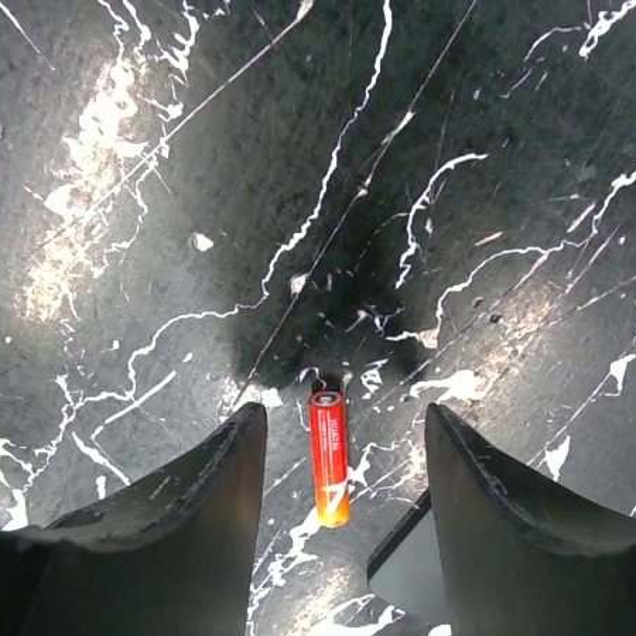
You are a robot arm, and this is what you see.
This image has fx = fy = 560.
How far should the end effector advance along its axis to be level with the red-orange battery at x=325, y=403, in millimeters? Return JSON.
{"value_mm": 7}
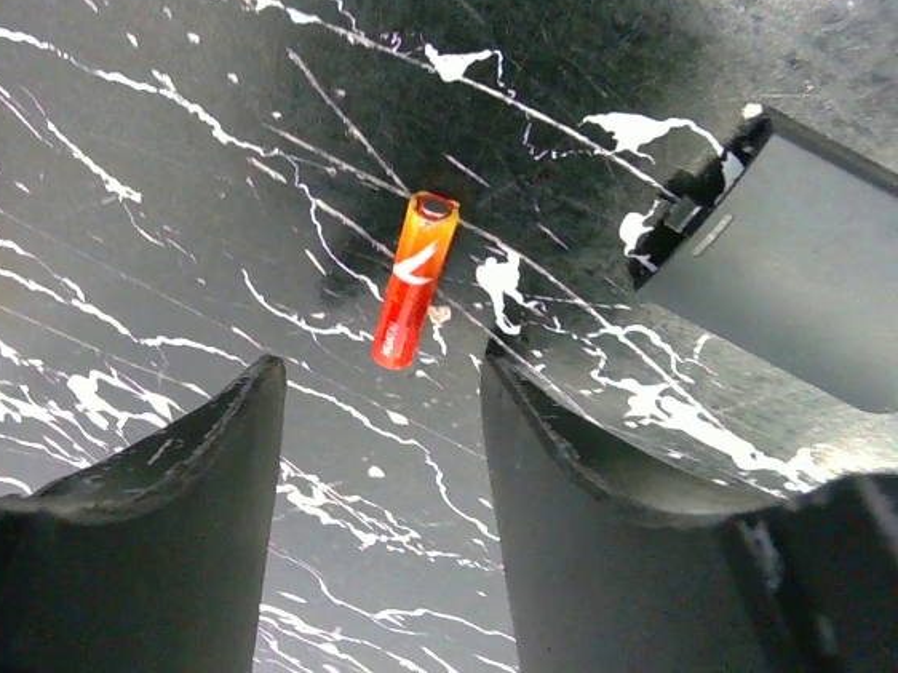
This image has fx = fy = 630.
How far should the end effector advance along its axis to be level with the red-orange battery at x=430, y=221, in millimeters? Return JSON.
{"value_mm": 10}
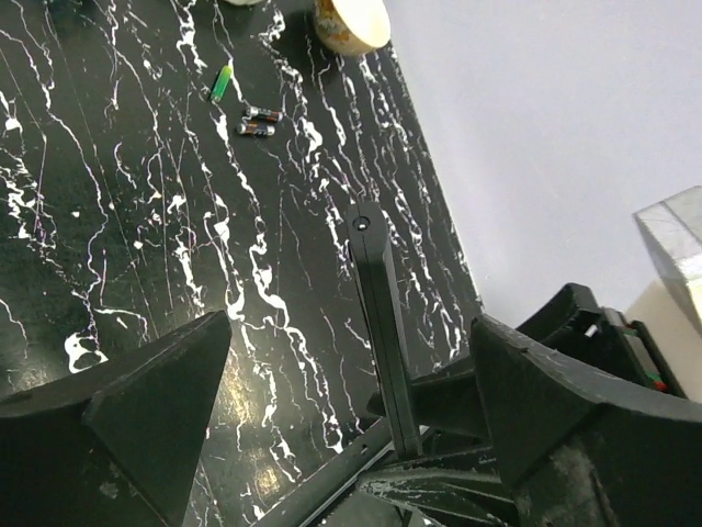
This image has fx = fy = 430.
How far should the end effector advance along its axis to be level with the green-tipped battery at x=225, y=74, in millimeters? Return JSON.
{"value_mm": 356}
